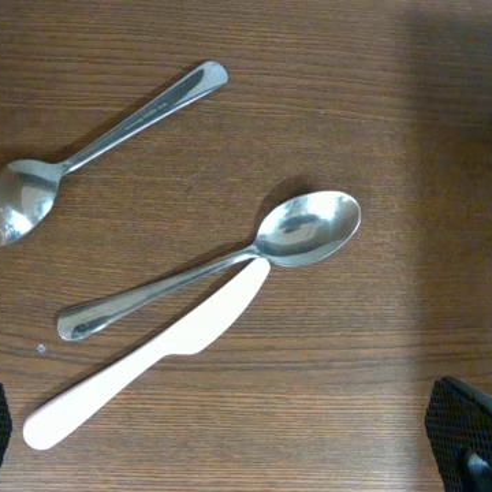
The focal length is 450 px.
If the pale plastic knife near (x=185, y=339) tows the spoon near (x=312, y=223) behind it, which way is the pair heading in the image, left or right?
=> left
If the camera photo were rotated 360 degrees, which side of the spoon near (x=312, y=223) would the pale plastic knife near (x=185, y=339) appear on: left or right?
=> left
